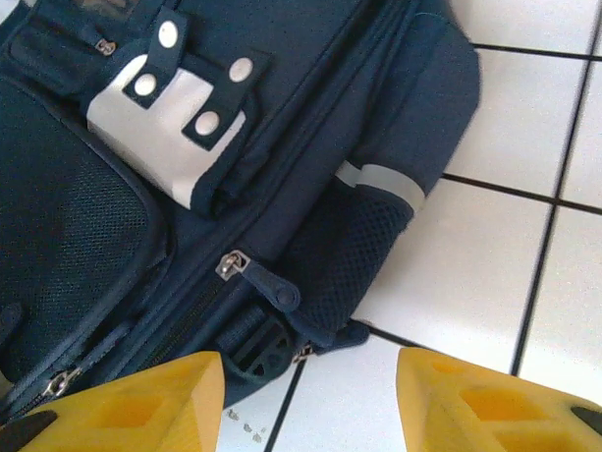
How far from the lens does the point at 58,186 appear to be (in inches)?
8.08

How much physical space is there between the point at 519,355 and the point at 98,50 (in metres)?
0.309

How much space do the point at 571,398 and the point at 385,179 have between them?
0.139 m

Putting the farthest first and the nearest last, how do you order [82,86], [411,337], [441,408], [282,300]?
1. [82,86]
2. [411,337]
3. [282,300]
4. [441,408]

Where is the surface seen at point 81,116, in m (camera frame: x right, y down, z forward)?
(-0.136, -0.067, 0.237)

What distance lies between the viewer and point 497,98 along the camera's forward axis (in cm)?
24.2

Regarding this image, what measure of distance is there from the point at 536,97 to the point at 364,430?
21.7 centimetres

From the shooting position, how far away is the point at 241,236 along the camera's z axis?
184mm

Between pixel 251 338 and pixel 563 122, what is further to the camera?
pixel 563 122

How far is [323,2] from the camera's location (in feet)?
0.687

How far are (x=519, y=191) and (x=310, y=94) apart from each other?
0.129m

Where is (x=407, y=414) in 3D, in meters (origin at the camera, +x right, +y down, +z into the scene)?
(0.024, 0.042, 0.086)

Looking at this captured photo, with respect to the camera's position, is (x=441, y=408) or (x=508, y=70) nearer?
(x=441, y=408)

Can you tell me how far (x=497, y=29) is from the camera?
260mm

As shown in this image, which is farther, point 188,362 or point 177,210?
point 177,210

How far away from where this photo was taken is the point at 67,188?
203mm

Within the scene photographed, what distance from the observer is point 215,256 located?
179mm

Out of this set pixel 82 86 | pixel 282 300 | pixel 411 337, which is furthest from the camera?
pixel 82 86

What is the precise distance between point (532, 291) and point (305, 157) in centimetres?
13.5

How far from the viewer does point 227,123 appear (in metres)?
0.195

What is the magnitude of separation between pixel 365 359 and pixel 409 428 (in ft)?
0.410

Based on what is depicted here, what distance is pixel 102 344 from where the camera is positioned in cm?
17.1

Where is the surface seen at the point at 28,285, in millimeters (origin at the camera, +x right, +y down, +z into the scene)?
(-131, 29, 185)
